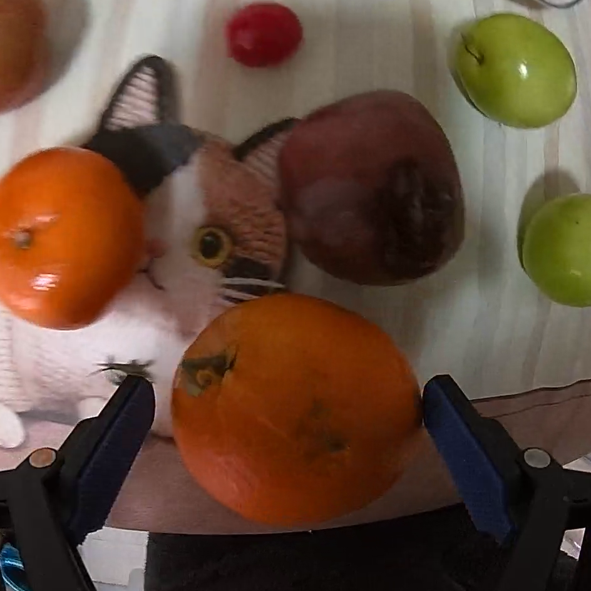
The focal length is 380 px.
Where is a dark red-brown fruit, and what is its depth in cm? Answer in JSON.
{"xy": [374, 188], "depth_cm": 9.7}
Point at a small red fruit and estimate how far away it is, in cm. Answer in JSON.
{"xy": [263, 34], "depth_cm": 12.1}
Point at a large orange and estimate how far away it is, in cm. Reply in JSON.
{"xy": [294, 408], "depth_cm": 8.9}
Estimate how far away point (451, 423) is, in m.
0.090
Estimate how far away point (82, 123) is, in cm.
13.5
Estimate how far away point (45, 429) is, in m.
0.147
